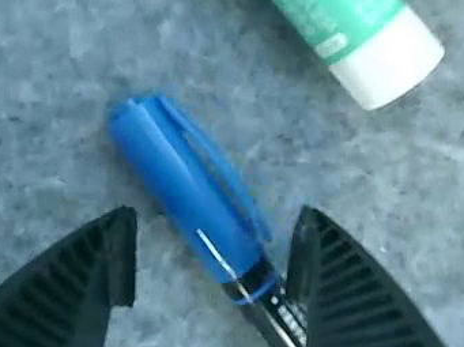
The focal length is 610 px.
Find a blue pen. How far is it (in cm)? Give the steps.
Position in the image: (176, 159)
Edge pixels: (195, 252), (256, 207)
Apparent size = √((256 − 195)² + (252 − 207)²) = 76 px
Physical size ≈ 1.5 cm
Depth = focal length × physical size ÷ apparent size = 610 × 1.5 ÷ 76 = 12.0 cm
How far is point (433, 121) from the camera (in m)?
0.135
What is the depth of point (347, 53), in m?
0.119
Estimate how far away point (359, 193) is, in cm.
13.2
